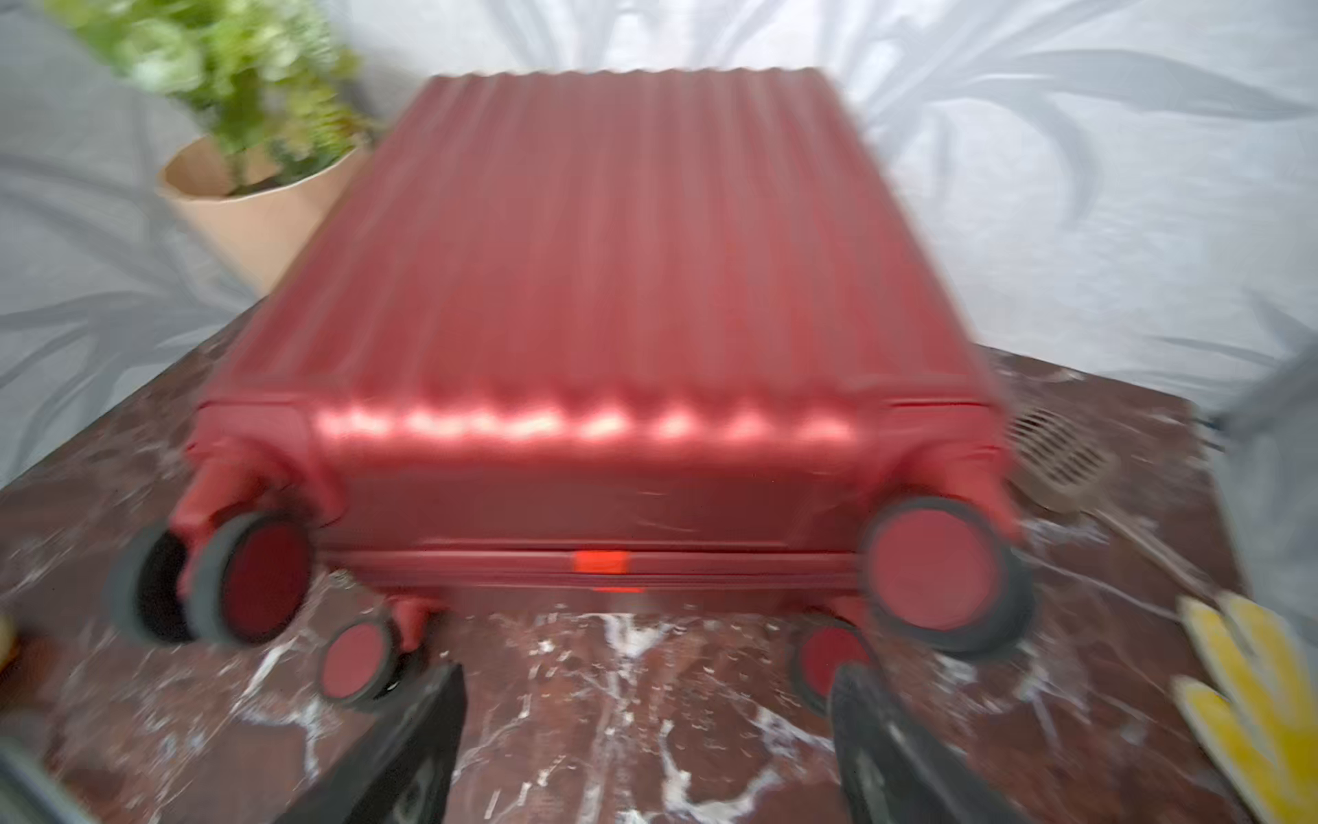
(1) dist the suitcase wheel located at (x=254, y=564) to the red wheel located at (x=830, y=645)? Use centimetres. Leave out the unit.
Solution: 33.7
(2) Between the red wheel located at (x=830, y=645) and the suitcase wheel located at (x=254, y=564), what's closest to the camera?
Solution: suitcase wheel
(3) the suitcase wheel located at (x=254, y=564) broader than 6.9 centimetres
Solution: No.
